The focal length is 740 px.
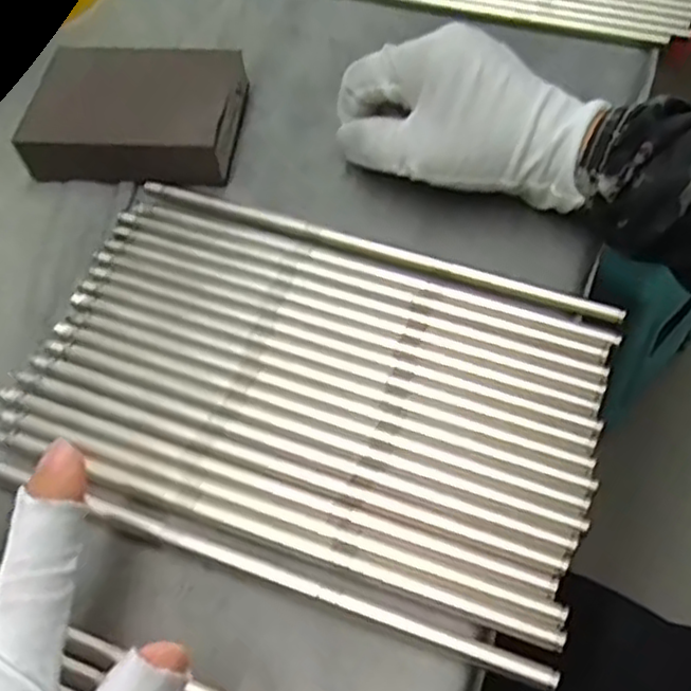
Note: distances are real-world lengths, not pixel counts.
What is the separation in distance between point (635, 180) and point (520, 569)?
15.6cm

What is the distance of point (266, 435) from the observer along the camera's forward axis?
28.9 centimetres

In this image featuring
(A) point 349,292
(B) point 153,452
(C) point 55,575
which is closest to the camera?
(C) point 55,575

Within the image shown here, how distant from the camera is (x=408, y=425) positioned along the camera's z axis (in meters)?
0.285

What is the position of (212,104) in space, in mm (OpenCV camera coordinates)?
(-65, -118, 369)

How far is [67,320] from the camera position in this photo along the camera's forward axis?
1.078 feet

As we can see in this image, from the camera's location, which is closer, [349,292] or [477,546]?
[477,546]

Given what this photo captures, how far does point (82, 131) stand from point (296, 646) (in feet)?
0.833

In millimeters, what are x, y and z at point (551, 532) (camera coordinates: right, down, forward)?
(72, 66, 258)

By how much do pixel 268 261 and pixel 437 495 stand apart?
0.430 ft

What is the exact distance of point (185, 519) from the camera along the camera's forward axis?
27.4 cm

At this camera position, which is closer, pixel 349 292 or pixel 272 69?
pixel 349 292

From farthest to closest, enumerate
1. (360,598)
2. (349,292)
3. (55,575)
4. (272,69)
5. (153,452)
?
(272,69) → (349,292) → (153,452) → (360,598) → (55,575)

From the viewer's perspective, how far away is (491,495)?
10.54 inches

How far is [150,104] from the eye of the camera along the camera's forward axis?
368mm

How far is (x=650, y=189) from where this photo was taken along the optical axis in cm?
28.7

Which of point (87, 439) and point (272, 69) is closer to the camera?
point (87, 439)

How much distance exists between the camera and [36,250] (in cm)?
35.8

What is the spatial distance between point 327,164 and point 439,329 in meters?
0.109

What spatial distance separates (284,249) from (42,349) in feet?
0.365

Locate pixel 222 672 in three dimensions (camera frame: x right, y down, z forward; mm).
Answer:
(-41, 108, 248)

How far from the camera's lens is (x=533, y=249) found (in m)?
0.328

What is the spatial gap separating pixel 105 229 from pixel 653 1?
1.064ft
